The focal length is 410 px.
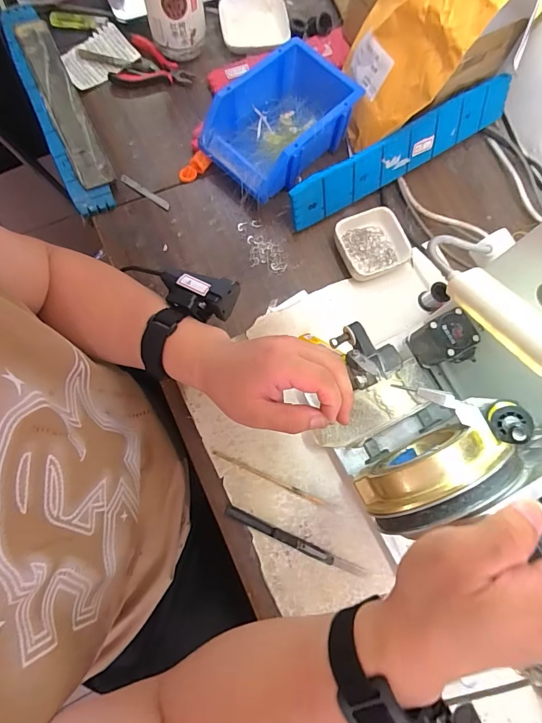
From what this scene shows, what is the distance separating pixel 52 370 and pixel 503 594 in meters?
0.363

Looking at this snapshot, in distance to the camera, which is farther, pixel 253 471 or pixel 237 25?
pixel 237 25

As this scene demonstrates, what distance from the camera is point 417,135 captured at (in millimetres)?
526

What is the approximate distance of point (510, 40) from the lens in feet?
1.669

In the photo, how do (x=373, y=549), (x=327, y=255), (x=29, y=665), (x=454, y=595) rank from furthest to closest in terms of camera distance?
(x=327, y=255)
(x=373, y=549)
(x=29, y=665)
(x=454, y=595)

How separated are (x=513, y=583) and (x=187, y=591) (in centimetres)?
45.8

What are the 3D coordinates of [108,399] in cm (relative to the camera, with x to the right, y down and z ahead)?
(-17.5, 4.0, 44.5)

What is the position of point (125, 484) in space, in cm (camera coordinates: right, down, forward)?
(-14.8, 12.5, 41.8)

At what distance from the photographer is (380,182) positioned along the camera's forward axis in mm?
555

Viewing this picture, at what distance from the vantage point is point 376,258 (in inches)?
21.11

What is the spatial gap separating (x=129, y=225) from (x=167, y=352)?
23.9cm

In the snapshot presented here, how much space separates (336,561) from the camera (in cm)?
45.3

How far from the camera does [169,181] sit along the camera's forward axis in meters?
0.543

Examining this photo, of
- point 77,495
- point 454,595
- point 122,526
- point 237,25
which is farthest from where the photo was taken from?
point 237,25

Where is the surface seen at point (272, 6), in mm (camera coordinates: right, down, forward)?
(3, -556, 628)

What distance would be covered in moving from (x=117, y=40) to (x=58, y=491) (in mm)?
630

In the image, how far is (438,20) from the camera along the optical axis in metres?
0.412

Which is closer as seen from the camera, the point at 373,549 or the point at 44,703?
the point at 44,703

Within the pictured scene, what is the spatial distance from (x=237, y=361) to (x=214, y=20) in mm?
614

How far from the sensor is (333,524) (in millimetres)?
459

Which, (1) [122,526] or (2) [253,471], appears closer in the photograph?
(1) [122,526]

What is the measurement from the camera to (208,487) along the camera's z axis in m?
0.463

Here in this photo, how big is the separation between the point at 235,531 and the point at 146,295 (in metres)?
0.274
